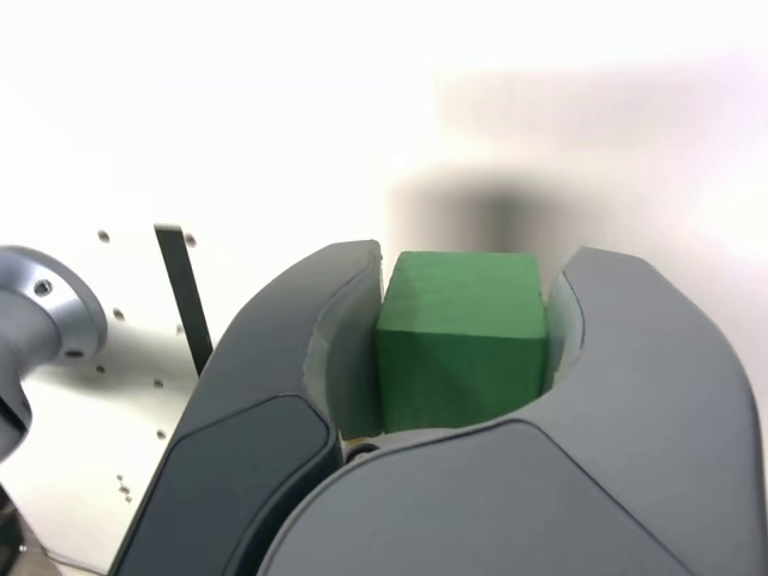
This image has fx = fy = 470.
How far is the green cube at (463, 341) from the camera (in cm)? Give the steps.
Actual size ≈ 3.7 cm
Opposite edges: (376, 341), (546, 341)
Size in pixels = 546 - 376 = 170 px
Depth = focal length * actual size / size in pixels = 470 * 3.7 / 170 = 10.2 cm
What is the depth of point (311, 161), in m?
0.267
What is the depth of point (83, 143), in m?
0.284
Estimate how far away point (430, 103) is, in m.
0.241
